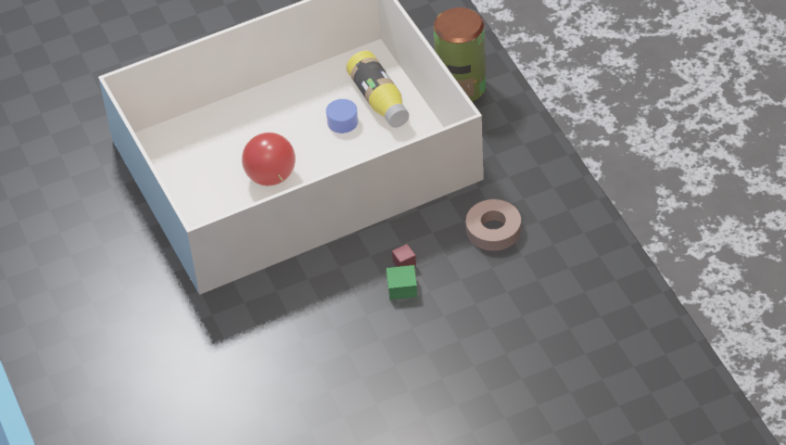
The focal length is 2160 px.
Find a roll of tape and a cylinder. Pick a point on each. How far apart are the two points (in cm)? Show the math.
Roll of tape: at (496, 235), depth ~ 271.1 cm
Cylinder: at (342, 116), depth ~ 284.9 cm
Gap in the image plane ~ 25.1 cm
Depth gap = 284.9 - 271.1 = 13.8 cm
Distance = sqrt(gap in the image plane**2 + depth gap**2) = sqrt(25.1**2 + 13.8**2) = 28.6 cm
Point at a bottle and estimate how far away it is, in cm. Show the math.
Position in the image: (377, 88)
Opposite edges: (365, 98), (391, 80)
Apparent span = sqrt((391 - 365)**2 + (98 - 80)**2) = 32 px
Actual span ~ 4.2 cm
Distance from the camera = focal length * actual span / apparent span = 2160 * 4.2 / 32 = 283.5 cm
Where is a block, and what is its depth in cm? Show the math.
Position in the image: (401, 282)
Opposite edges: (400, 267), (403, 298)
Apparent span = sqrt((403 - 400)**2 + (298 - 267)**2) = 31 px
Actual span ~ 3.8 cm
Distance from the camera = focal length * actual span / apparent span = 2160 * 3.8 / 31 = 264.8 cm
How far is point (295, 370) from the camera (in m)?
2.614
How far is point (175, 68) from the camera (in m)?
2.835
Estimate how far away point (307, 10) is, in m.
2.873
